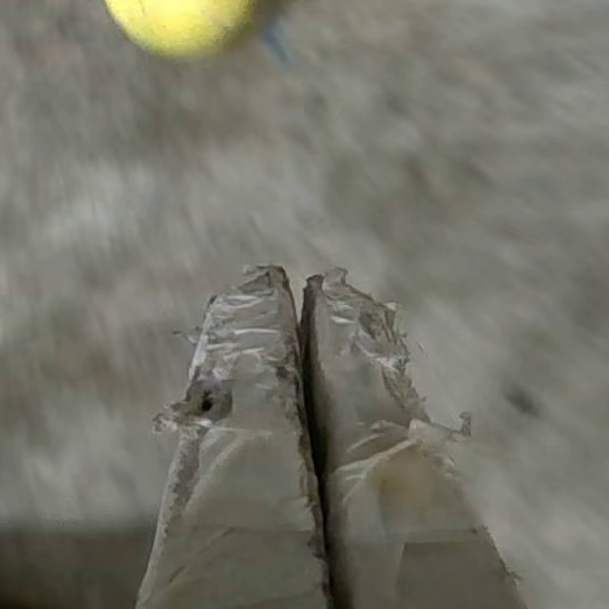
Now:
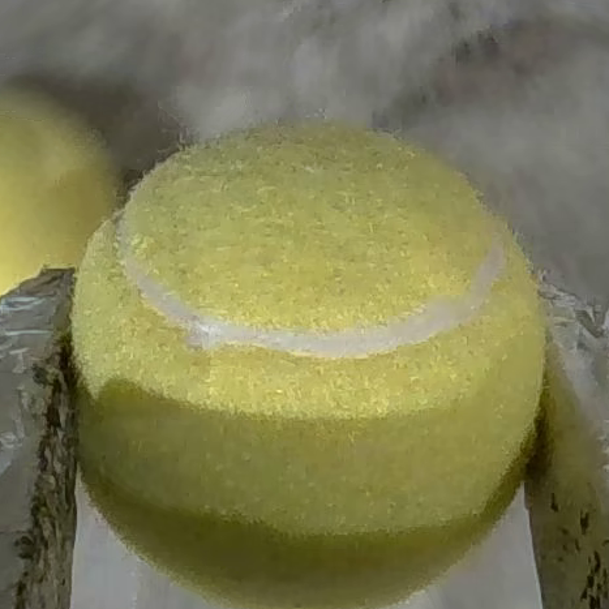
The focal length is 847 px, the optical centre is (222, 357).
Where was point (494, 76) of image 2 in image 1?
out of view
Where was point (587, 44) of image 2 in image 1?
out of view
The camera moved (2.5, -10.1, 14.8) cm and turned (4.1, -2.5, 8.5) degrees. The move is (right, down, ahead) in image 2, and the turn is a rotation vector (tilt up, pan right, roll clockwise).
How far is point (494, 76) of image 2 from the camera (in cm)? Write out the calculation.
Match in image 1: out of view, so can't triangulate
Estimated depth ≈ 23.8 cm
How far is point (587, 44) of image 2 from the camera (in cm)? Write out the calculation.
Match in image 1: out of view, so can't triangulate
Estimated depth ≈ 23.3 cm
